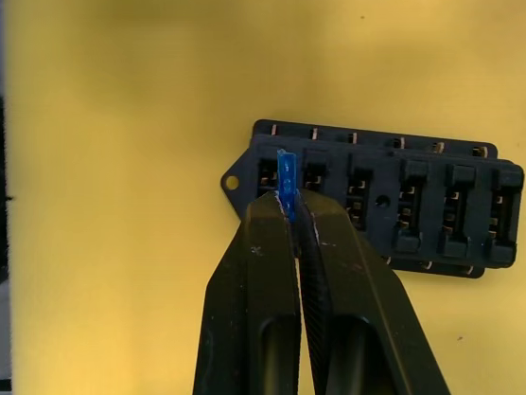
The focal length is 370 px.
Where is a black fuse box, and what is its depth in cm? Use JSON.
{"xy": [434, 202], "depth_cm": 11.7}
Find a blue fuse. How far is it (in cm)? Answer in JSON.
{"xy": [287, 159], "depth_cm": 10.4}
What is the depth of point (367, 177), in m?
0.122
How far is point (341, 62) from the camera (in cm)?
14.1
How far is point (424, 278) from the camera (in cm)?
13.5
